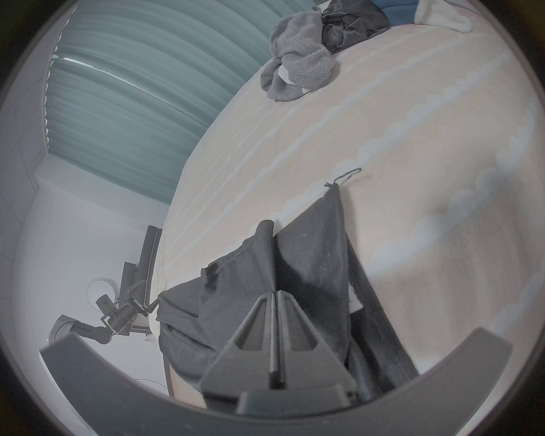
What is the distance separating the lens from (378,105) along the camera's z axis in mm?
103

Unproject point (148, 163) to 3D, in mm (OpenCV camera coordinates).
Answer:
(-1656, -728, 1526)

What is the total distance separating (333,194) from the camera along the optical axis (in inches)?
4.22

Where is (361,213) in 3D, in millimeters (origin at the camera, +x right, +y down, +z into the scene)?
(64, -4, 96)

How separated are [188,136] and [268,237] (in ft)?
5.790

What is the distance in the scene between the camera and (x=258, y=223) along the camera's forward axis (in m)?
0.172

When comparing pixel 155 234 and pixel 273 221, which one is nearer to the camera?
pixel 273 221

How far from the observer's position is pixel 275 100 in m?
0.268

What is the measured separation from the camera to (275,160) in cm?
19.0

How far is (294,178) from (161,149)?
6.576 ft

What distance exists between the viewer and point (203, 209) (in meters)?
0.339

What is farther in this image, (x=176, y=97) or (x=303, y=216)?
(x=176, y=97)

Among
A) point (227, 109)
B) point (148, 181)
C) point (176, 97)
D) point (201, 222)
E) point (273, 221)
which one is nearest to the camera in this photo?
point (273, 221)

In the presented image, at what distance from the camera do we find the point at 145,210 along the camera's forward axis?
1832 mm

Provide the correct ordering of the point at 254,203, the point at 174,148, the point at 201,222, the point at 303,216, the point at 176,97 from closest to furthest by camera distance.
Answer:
the point at 303,216 < the point at 254,203 < the point at 201,222 < the point at 176,97 < the point at 174,148

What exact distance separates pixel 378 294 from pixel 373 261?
0.021m

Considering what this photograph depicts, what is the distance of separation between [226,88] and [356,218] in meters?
1.530

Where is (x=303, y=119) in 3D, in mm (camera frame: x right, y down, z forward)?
(43, -137, 177)

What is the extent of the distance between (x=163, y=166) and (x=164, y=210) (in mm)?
821

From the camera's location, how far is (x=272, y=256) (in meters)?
0.126

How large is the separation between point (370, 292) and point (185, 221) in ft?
1.693

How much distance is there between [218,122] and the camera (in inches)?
30.28

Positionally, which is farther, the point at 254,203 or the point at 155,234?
the point at 155,234
